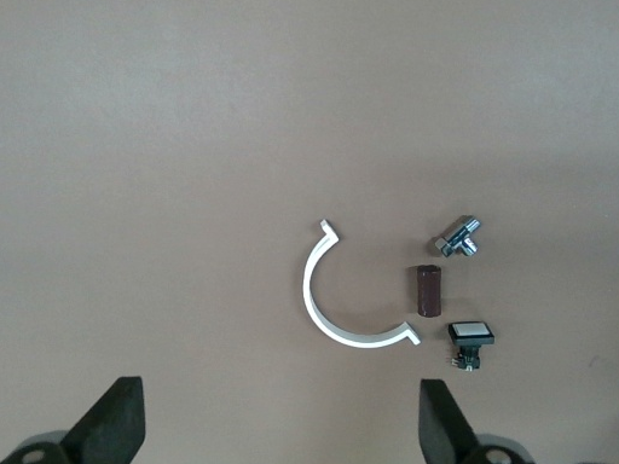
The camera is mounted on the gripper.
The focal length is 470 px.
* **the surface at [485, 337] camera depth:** 0.591 meters.
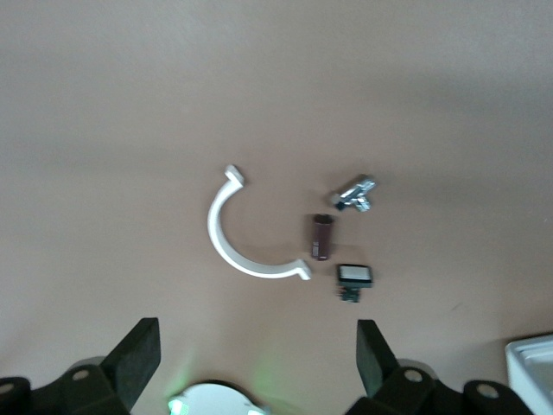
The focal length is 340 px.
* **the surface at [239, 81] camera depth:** 0.408 meters.
